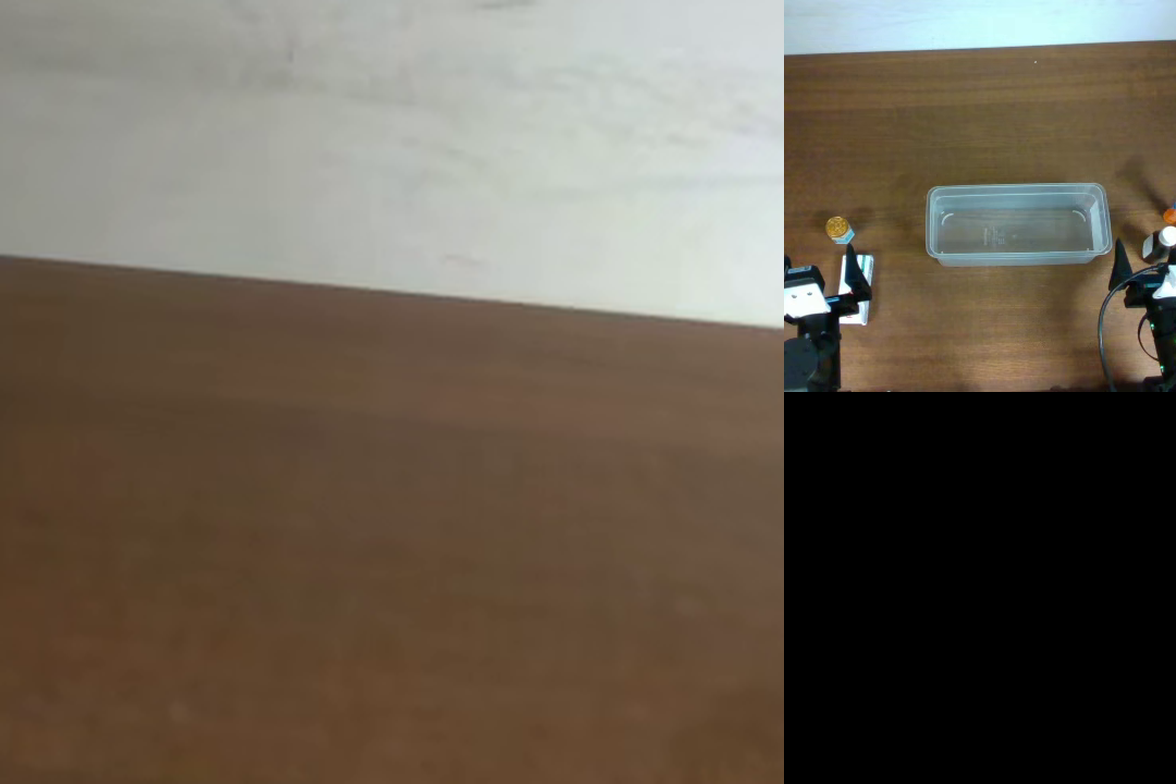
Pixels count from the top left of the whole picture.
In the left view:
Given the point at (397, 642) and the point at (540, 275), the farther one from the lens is the point at (540, 275).
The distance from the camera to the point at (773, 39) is 54.5cm.
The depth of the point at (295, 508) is 43.1cm.
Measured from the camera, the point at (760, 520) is 43.5cm away.
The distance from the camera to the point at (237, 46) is 59.5cm.
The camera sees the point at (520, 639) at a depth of 36.5cm.
